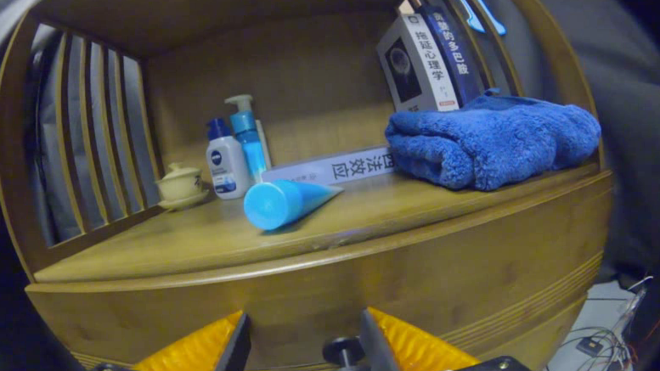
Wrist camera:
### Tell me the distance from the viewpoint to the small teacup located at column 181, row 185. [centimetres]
37.5cm

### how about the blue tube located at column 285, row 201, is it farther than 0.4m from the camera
no

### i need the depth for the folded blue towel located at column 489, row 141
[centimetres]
15.3cm

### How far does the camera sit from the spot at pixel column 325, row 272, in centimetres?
13.0cm

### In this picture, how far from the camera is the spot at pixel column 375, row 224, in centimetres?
14.6cm

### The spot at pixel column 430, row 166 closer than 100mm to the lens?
no

